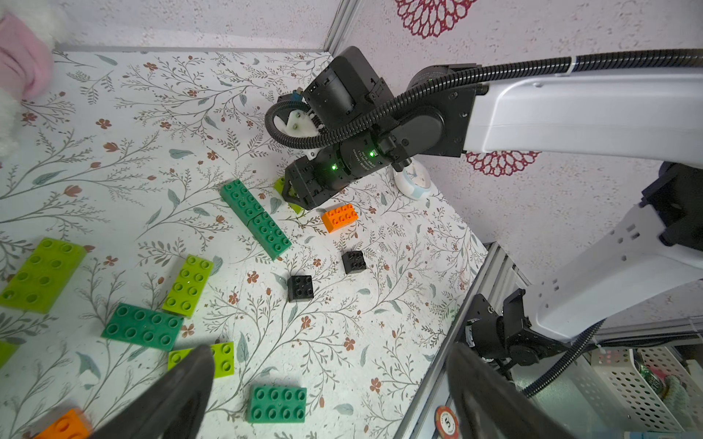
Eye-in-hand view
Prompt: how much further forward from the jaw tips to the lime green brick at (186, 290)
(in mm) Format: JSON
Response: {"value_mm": 160}

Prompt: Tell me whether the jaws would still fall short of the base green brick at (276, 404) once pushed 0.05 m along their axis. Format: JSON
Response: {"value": true}

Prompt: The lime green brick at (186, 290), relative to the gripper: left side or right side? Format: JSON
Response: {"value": "left"}

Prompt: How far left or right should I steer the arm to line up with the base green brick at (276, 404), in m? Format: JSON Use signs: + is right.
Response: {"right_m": -0.065}

